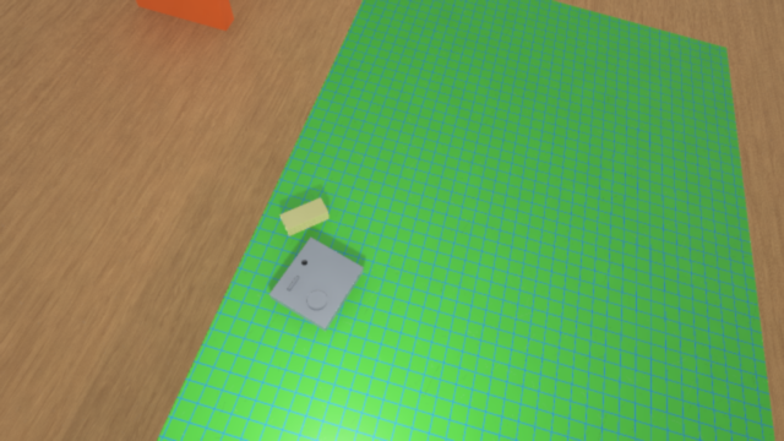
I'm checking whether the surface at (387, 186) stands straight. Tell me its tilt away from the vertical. approximately 90 deg
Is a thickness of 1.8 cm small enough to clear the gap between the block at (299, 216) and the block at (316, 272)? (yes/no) yes
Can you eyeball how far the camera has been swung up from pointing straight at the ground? approximately 26 deg
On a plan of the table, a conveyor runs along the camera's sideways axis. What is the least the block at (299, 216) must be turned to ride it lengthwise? approximately 29 deg
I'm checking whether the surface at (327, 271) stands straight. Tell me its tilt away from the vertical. approximately 90 deg
